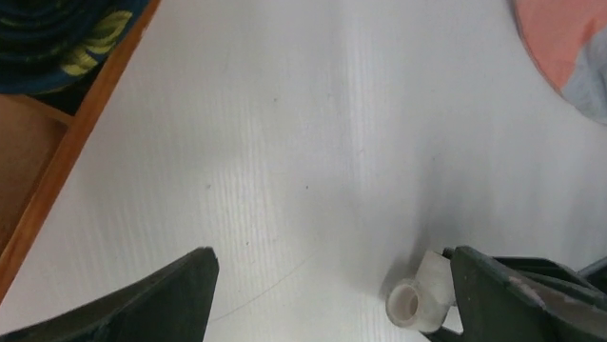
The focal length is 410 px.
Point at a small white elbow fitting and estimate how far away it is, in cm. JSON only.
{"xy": [420, 300], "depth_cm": 27.9}
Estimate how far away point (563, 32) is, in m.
0.322
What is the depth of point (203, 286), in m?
0.135
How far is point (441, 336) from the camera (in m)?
0.297
